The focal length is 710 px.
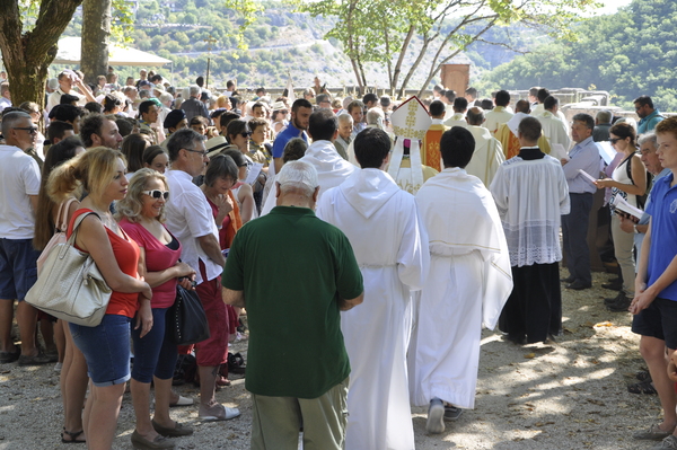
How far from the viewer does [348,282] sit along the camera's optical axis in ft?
10.5

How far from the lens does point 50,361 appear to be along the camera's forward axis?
6.07 metres

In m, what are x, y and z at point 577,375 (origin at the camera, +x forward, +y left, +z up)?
(6.03, -2.03, -1.28)

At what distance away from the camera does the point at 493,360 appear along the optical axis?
6398 millimetres

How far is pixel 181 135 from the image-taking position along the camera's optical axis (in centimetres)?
474

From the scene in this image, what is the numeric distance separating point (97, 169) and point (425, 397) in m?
2.66

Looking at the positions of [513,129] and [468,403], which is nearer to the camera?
[468,403]

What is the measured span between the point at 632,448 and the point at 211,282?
9.79ft

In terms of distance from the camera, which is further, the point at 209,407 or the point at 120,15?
the point at 120,15

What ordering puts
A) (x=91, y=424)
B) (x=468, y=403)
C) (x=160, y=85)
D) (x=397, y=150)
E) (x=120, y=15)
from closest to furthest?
(x=91, y=424)
(x=468, y=403)
(x=397, y=150)
(x=160, y=85)
(x=120, y=15)

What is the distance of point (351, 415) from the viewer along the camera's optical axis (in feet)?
14.2

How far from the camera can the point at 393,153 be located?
19.9 ft

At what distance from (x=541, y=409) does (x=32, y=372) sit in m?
4.10

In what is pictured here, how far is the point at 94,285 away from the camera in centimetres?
359

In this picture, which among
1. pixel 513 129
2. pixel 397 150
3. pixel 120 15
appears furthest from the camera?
pixel 120 15

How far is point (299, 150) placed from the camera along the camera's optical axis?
575cm

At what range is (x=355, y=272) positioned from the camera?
3.23 metres

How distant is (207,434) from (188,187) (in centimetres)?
164

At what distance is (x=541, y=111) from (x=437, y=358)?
6.96 m

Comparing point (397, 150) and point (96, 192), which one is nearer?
point (96, 192)

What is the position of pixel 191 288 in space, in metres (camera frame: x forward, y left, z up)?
(4.38, 0.91, -0.39)

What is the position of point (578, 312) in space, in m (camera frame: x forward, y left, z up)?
(7.81, -2.64, -0.97)

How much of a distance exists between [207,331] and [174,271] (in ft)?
1.46
